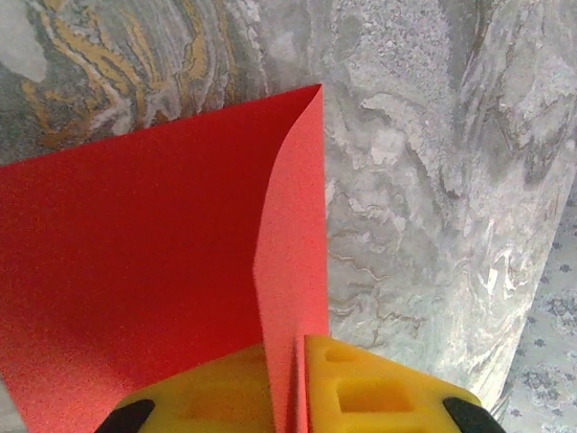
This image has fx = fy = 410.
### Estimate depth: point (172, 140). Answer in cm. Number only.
8.8

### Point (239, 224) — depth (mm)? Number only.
104

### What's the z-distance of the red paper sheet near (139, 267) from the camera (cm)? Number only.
9.1

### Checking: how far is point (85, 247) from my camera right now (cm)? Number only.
8.1

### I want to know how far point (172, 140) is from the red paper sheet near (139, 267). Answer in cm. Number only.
2.9

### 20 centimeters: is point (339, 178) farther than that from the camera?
no

